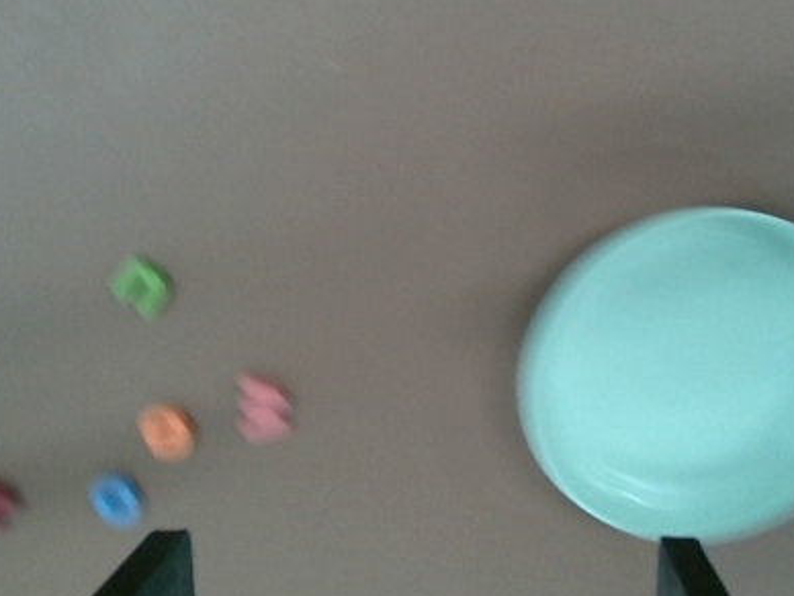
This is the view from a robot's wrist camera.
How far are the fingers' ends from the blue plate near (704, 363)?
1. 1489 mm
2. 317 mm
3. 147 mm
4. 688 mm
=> 2
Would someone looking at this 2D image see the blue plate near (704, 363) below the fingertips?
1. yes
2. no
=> 2
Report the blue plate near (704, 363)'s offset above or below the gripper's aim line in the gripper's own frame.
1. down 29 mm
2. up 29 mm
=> 1
